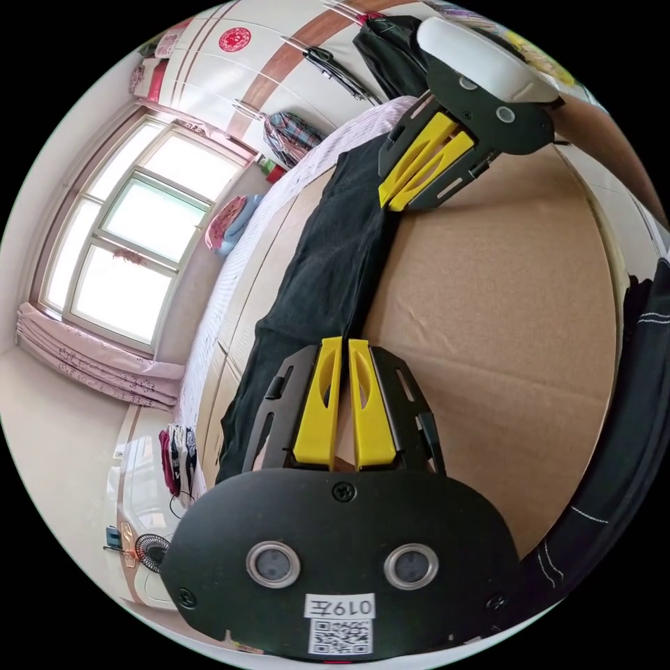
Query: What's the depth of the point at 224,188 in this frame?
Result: About 2.31 metres
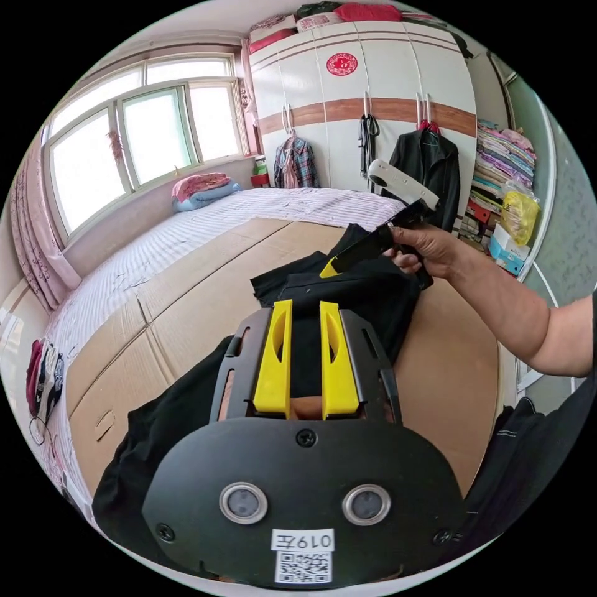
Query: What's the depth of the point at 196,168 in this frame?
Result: About 1.75 metres
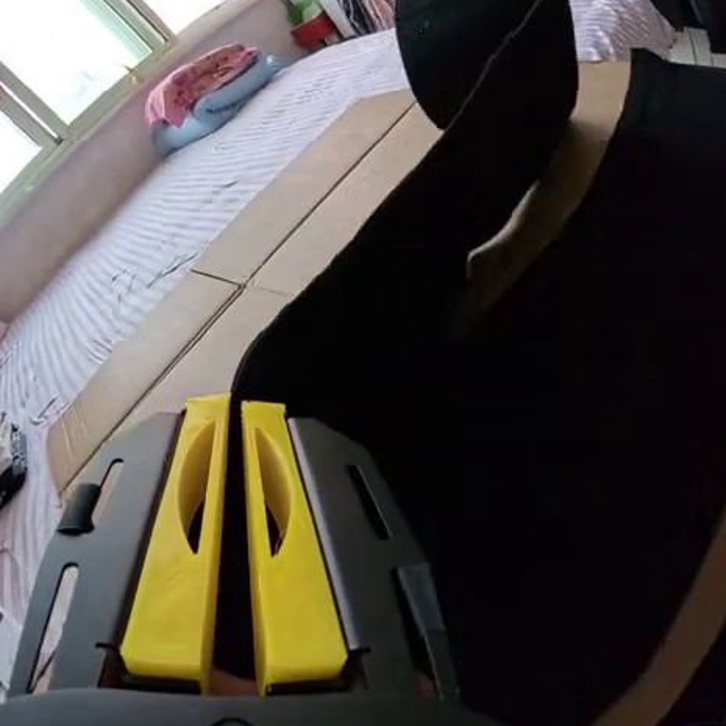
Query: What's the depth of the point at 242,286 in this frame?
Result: About 0.81 metres
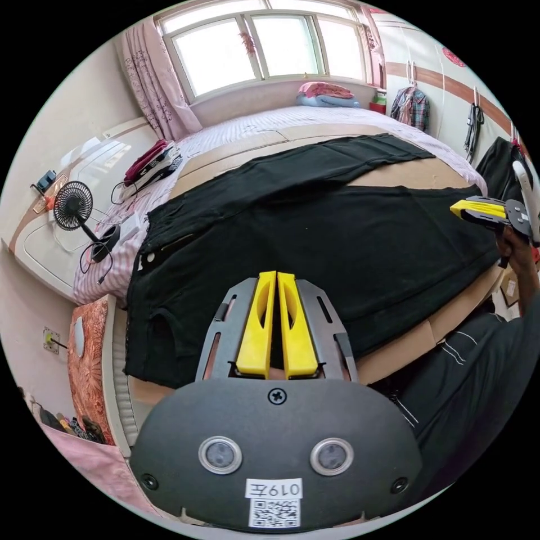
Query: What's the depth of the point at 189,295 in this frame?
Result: About 0.25 metres
